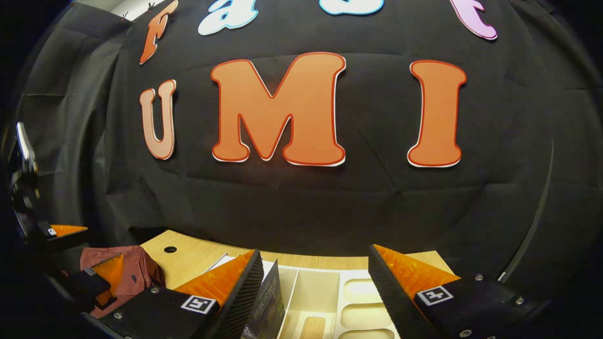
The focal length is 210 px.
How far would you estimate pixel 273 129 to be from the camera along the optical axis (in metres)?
0.489

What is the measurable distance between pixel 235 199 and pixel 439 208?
60.7 cm

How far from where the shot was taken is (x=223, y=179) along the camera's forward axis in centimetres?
57.8

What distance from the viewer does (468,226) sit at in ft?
1.653

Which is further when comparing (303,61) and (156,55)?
(156,55)

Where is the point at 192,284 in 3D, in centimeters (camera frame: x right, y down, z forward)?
(-6.3, 7.6, 9.0)

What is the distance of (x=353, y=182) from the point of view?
0.502m

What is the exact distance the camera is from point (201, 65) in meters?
0.498

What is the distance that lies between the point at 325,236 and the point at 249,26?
0.754m

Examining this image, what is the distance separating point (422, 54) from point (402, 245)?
2.107 feet

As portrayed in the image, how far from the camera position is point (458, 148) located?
42.2 cm

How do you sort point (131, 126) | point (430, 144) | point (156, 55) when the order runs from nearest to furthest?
point (430, 144)
point (156, 55)
point (131, 126)

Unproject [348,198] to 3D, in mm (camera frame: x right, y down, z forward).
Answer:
(121, 86, 523)

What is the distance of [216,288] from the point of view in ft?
0.296

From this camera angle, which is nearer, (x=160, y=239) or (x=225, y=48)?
(x=225, y=48)

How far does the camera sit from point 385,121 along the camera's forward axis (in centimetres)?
43.8

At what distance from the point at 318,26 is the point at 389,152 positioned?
413 mm
